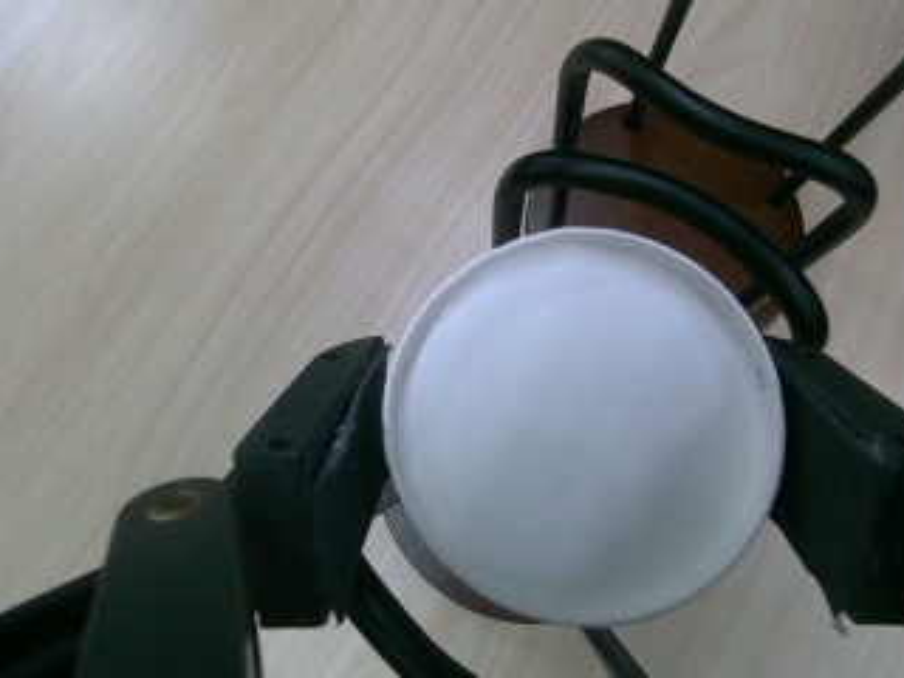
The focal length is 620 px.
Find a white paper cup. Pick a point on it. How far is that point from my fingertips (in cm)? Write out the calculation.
Where the fingertips would meet: pixel (558, 380), depth ≈ 11.4 cm
White paper cup: pixel (586, 411), depth ≈ 7.9 cm
Ahead = object depth - fingertip depth = 7.9 - 11.4 = -3.5 cm
Right of the fingertips ≈ 0.1 cm
Down from the fingertips ≈ 0.2 cm
Straight-line distance = √(ahead² + right² + down²) = √((-3.5)² + 0.1² + 0.2²) = 3.5 cm
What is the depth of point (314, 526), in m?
0.068
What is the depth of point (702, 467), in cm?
7.7
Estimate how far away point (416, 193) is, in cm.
24.6
